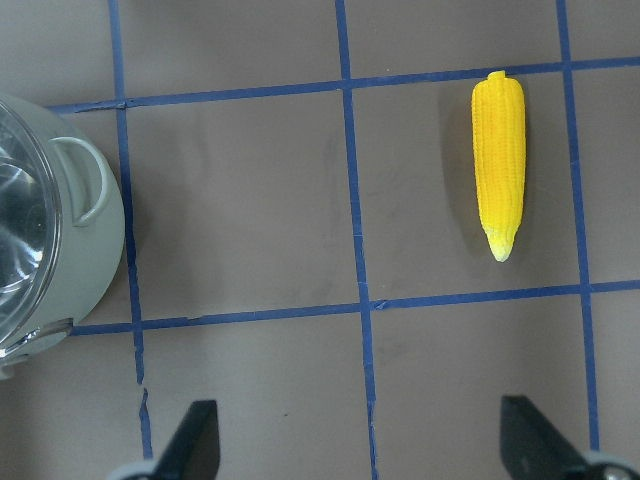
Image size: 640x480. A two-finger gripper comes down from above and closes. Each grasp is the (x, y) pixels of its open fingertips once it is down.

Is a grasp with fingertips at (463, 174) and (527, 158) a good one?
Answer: Yes

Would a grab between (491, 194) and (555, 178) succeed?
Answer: No

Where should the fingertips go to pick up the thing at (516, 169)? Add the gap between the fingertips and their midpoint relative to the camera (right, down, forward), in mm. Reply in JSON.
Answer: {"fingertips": [[461, 168], [527, 167]], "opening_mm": 68, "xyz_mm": [178, -76, 478]}

